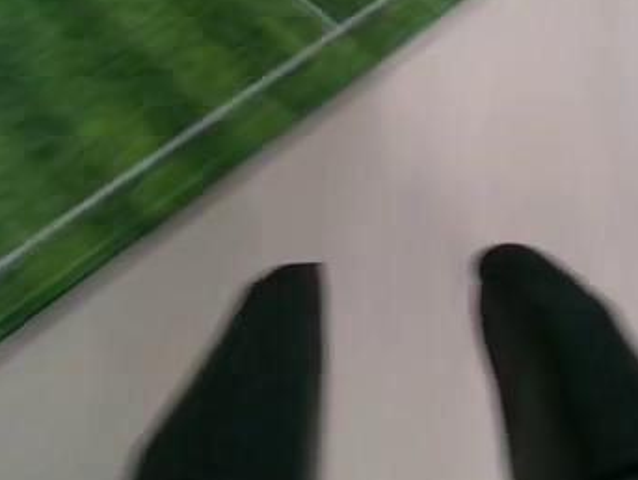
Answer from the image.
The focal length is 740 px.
So how far away from us is the point at 199,92 in this picture (cm)? Tell me briefly. Answer: I'd say 17.1 cm.
What's the depth of the point at 259,79 in this frame (cm)? Tell me briefly. Answer: About 17.1 cm.
Between the point at 259,79 and the point at 199,92, how far is it (cm)? Tell me briefly. Answer: My estimate is 1.4 cm.
I want to know how far the point at 478,125 is from the camera. Answer in cm. Tell me briefly. Answer: Estimated at 16.7 cm.
Is the point at 13,200 less than 30 cm from the camera? Answer: Yes.
Guess how far the point at 82,304 is from the lens. Answer in cm. Tell me briefly. Answer: That's 14.9 cm.
